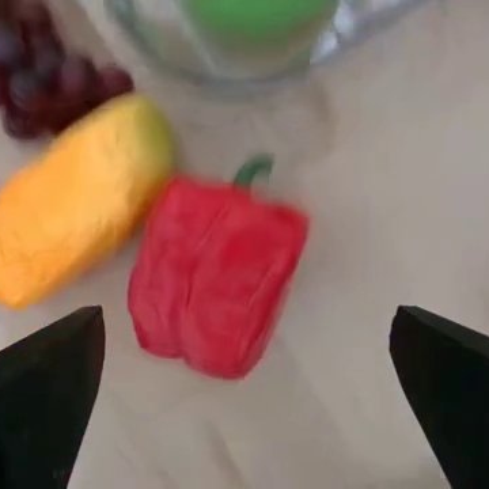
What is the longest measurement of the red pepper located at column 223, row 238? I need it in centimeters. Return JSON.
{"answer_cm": 10.1}

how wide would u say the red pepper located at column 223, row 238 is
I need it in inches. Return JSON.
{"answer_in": 2.5}

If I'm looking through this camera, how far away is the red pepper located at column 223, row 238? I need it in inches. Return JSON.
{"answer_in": 7.0}

